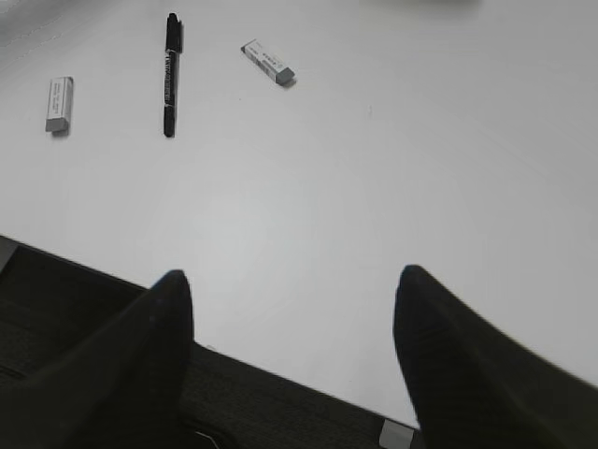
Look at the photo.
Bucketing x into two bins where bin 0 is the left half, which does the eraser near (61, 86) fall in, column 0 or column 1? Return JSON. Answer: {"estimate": "column 0"}
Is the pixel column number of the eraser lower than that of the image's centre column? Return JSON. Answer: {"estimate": "yes"}
